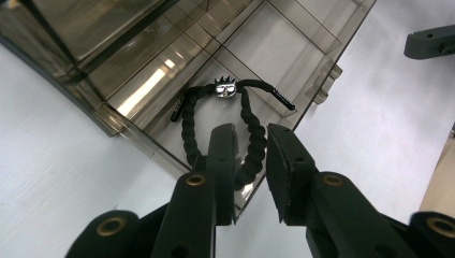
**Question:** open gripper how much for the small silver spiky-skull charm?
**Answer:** That'd be about 13 mm.

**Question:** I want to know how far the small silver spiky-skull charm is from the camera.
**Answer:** The small silver spiky-skull charm sits about 148 mm away.

